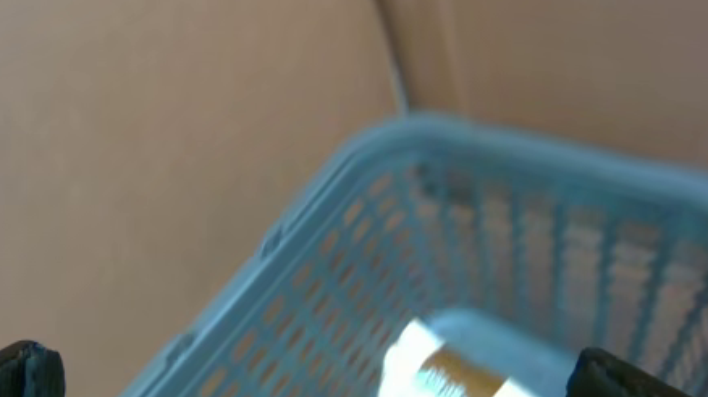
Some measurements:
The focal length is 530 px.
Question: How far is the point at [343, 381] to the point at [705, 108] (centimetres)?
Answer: 39.8 cm.

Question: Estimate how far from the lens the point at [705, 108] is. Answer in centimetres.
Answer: 46.0 cm.

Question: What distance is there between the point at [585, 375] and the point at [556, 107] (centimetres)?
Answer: 51.1 cm.

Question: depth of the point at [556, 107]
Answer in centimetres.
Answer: 56.1 cm.

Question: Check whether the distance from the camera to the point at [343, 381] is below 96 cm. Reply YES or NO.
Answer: YES.

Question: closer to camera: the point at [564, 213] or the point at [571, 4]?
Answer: The point at [564, 213].

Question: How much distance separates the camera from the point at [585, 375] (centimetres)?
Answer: 9.5 cm.

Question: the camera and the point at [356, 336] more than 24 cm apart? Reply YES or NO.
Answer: YES.

